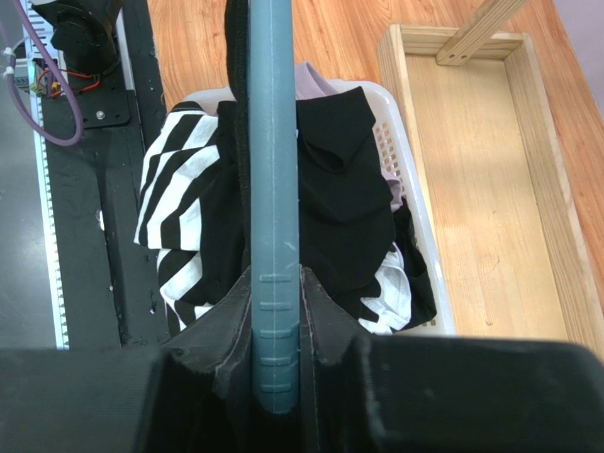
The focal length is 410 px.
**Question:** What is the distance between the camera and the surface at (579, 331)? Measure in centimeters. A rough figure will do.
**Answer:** Around 57 centimeters.

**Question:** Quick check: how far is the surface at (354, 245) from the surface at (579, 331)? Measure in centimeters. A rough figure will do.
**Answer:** Somewhere around 41 centimeters.

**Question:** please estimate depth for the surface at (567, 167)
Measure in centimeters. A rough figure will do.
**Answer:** Maybe 67 centimeters.

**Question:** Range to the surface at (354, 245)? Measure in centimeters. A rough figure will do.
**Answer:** Close to 36 centimeters.

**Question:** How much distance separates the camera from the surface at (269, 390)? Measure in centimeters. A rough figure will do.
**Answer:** Its depth is about 10 centimeters.

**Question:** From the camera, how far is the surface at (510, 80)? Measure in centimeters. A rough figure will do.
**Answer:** The camera is 67 centimeters from the surface at (510, 80).

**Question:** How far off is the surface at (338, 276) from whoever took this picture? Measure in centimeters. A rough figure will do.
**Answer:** 35 centimeters.

